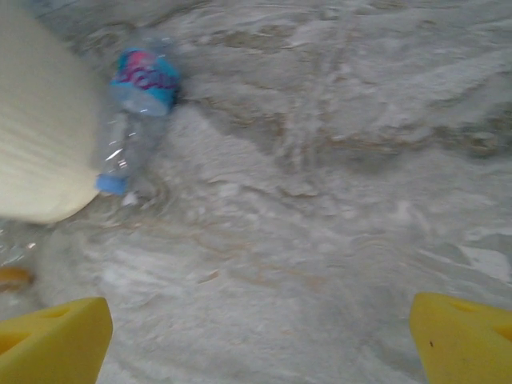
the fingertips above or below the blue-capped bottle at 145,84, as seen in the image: below
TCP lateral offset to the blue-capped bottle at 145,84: left: 12.5 centimeters
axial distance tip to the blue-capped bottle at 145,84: 29.6 centimeters
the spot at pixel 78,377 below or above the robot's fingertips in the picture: below
